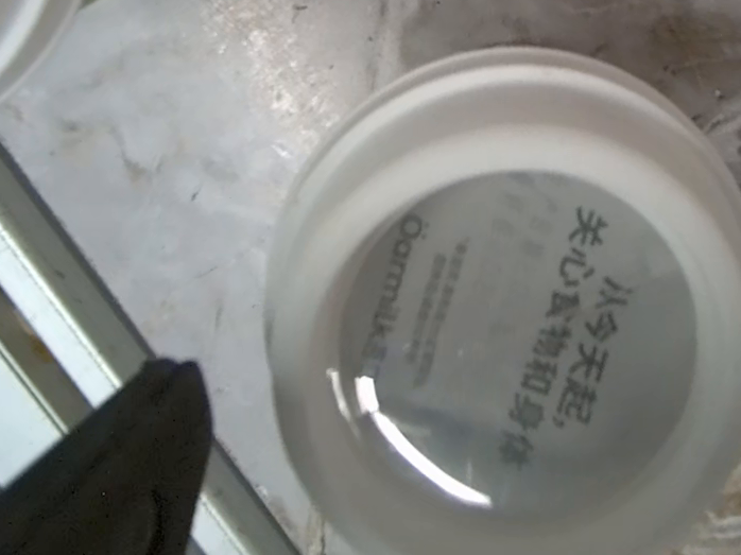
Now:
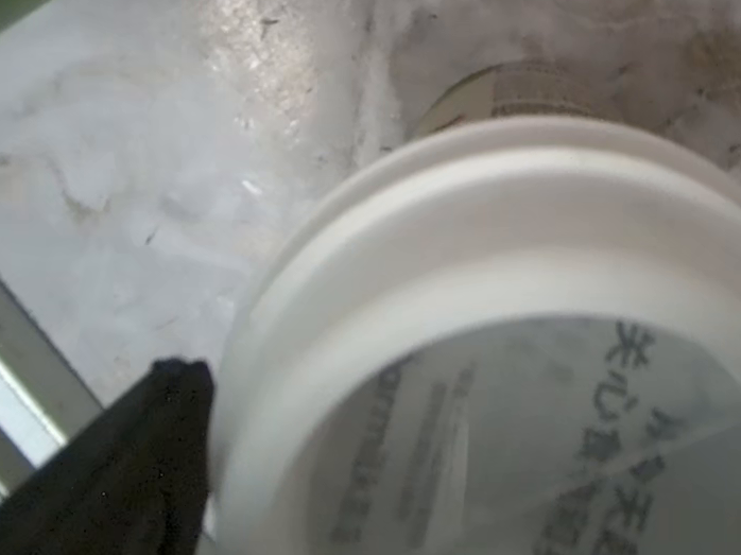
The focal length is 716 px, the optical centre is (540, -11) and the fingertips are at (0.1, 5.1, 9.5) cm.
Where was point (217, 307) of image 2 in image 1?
[250, 256]
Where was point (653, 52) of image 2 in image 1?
[624, 33]
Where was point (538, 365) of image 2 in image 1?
[516, 241]
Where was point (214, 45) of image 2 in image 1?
[253, 27]
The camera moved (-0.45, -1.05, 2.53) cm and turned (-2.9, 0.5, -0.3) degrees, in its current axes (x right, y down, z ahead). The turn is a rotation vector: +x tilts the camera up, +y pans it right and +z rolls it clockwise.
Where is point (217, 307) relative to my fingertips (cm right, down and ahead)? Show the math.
In image 1: (250, 256)
Lens distortion: small
With the camera's turn undone = (250, 256) rotated by (2.9, -0.5, 0.3) degrees = (247, 215)
Parallax in y = 215 − 307 = -92 px
Pixels from centre = 215 − (-11) = 226 px
Depth = (focal length × move down − pixels from centre × move ahead) / parallax = (716 × (-1.05) − 226 × 2.53) / (-92) = (-751.8 − 571.78) / (-92) = -1323.58 / (-92) = 14.4 cm
Right of the camera ≈ -6.5 cm
Down from the camera ≈ 5.9 cm
Offset = (right, down, depth) − fingertips = (-6.5, 5.9, 14.4) − (0.1, 5.1, 9.5) = (-6.6, 0.8, 4.9) cm
If I closed now, would that point be between the fingertips? no
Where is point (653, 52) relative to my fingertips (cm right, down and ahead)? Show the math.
In image 1: (624, 33)
Lens distortion: small
With the camera's turn undone = (624, 33) rotated by (2.9, -0.5, 0.3) degrees = (617, -3)
Parallax in y = -3 − 52 = -55 px
Pixels from centre = -3 − (-11) = 8 px
Depth = (focal length × move down − pixels from centre × move ahead) / parallax = (716 × (-1.05) − 8 × 2.53) / (-55) = (-751.8 − 20.24) / (-55) = -772.04 / (-55) = 14.0 cm
Right of the camera = (x − centre x) × depth / focal length = (653 − 540) × 14.0 / 716 = 2.2 cm
Down from the camera = (y − centre y) × depth / focal length = (52 − (-11)) × 14.0 / 716 = 1.2 cm
Offset = (right, down, depth) − fingertips = (2.2, 1.2, 14.0) − (0.1, 5.1, 9.5) = (2.1, -3.9, 4.5) cm
If I closed now, would that point be between the fingertips? no
